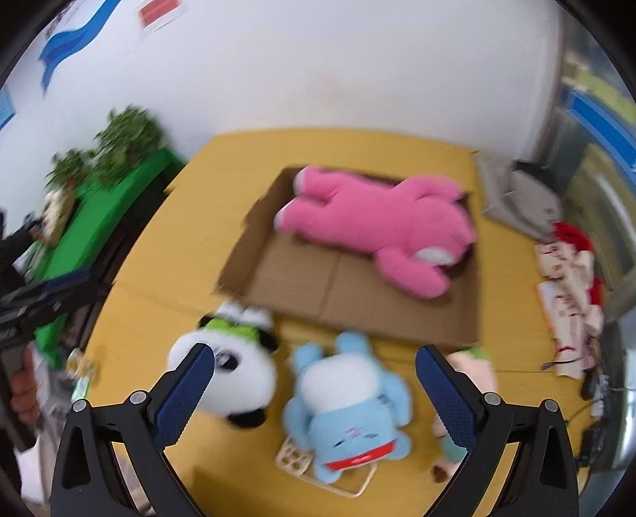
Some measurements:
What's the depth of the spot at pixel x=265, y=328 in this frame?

About 37.1 cm.

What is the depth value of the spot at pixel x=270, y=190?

About 51.0 cm.

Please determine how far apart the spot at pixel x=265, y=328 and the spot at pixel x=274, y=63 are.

About 85.9 cm.

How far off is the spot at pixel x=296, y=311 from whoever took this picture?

About 39.2 cm.

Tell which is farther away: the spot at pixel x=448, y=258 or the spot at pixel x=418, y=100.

The spot at pixel x=418, y=100.

